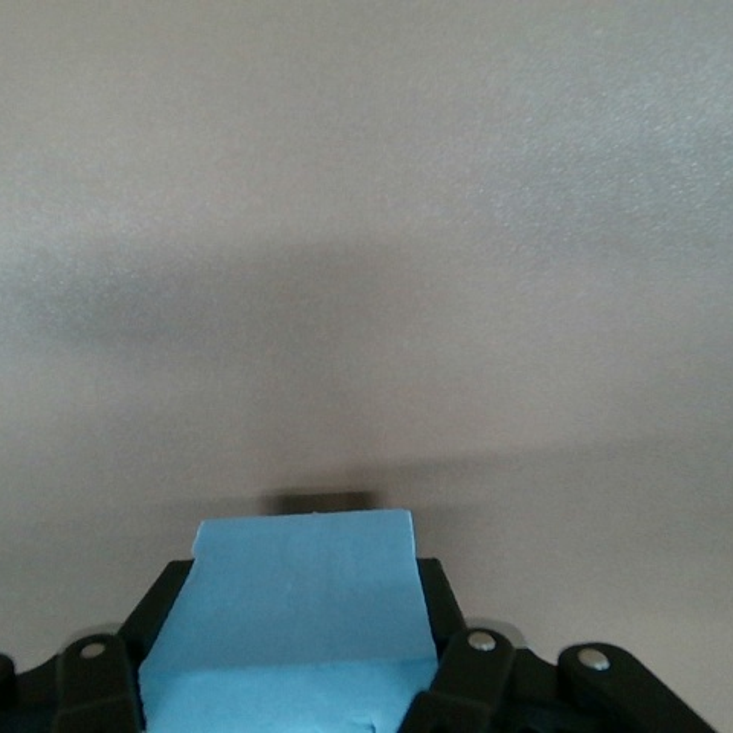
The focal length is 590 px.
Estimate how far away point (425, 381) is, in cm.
17.6
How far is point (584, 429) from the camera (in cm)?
17.5
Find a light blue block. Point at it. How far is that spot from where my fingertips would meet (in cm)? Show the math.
Where the fingertips would meet: at (303, 584), depth ≈ 16.4 cm
Light blue block: at (297, 629), depth ≈ 12.1 cm
Forward = object depth − fingertip depth = 12.1 − 16.4 = -4.3 cm
Right of the fingertips ≈ 0.1 cm
Down from the fingertips ≈ -0.6 cm
Distance = √(forward² + right² + down²) = √((-4.3)² + 0.1² + (-0.6)²) = 4.3 cm
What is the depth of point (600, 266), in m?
0.165
